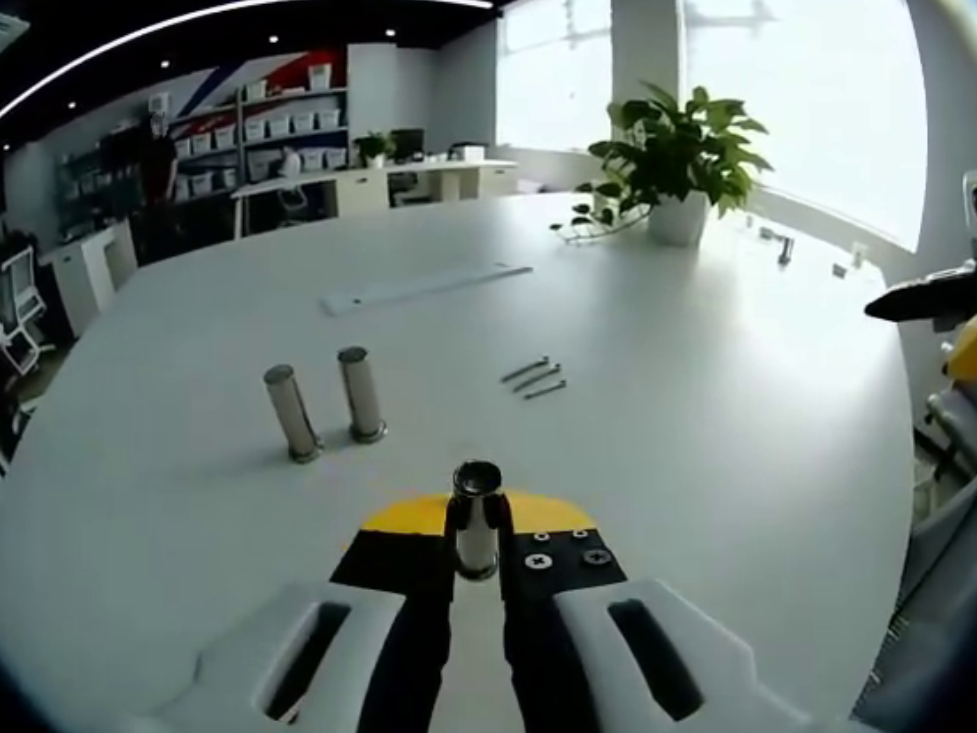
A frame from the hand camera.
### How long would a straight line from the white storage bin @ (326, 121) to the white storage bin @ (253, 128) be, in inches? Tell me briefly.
Approximately 41.6 inches.

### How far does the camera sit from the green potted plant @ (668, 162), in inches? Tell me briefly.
Its depth is about 24.3 inches.

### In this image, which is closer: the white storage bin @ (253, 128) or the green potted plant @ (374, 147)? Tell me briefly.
Pretty sure it's the green potted plant.

